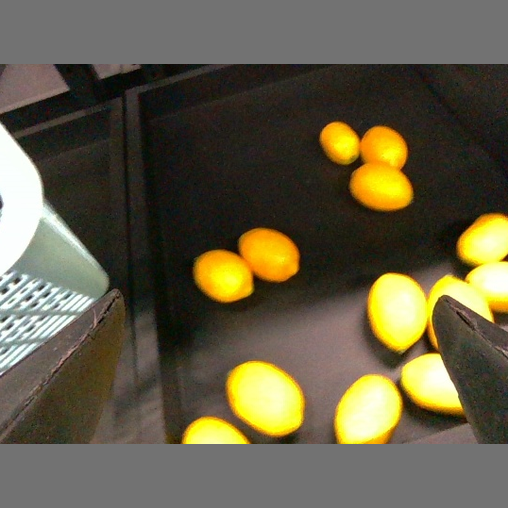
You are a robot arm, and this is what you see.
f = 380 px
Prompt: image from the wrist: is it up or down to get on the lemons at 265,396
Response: Camera frame says down.

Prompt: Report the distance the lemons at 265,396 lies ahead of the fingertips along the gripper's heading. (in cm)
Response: Around 16.2 cm forward.

